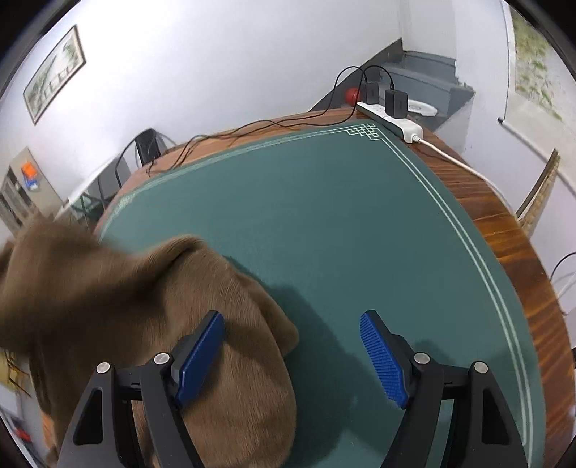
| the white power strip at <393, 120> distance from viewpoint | 0.42 m |
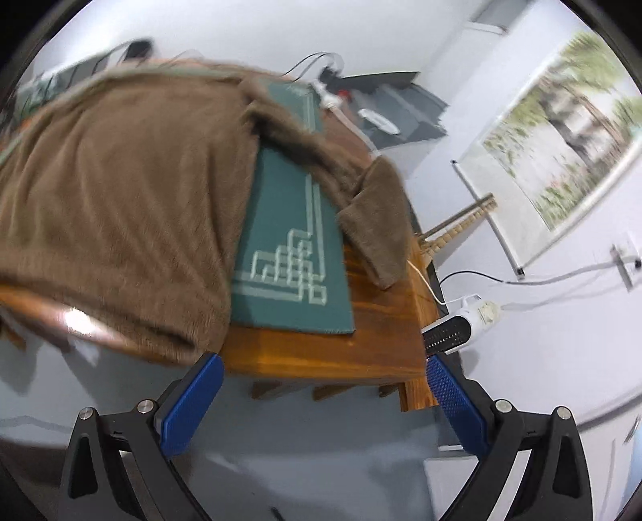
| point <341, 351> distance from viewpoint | 0.22 m |
